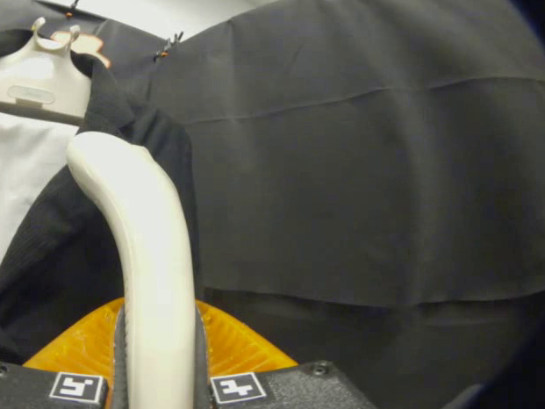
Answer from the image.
**Question:** distance camera the spot at pixel (275, 292)
A) 859 mm
B) 463 mm
**Answer:** B

**Question:** For the spot at pixel (130, 113) and the spot at pixel (106, 118), which is farther from the camera?
A) the spot at pixel (130, 113)
B) the spot at pixel (106, 118)
**Answer:** A

**Question:** Estimate the true distance between the spot at pixel (106, 118) and the spot at pixel (130, 113).
A) 4 mm
B) 8 mm
C) 34 mm
D) 16 mm
**Answer:** C

**Question:** If you stretched a string from the spot at pixel (33, 261) straight to the spot at pixel (13, 335), how long would it be?
A) 78 mm
B) 33 mm
C) 51 mm
**Answer:** A

**Question:** Which is at less depth: the spot at pixel (13, 335) or the spot at pixel (282, 10)?
A) the spot at pixel (13, 335)
B) the spot at pixel (282, 10)
**Answer:** A

**Question:** I'm trying to figure out how much farther back the spot at pixel (347, 238) is than the spot at pixel (33, 261). Any idea?
A) 537 mm
B) 270 mm
C) 381 mm
D) 192 mm
**Answer:** B

**Question:** distance the spot at pixel (347, 238) and the spot at pixel (282, 10)
A) 121 mm
B) 572 mm
C) 264 mm
**Answer:** B

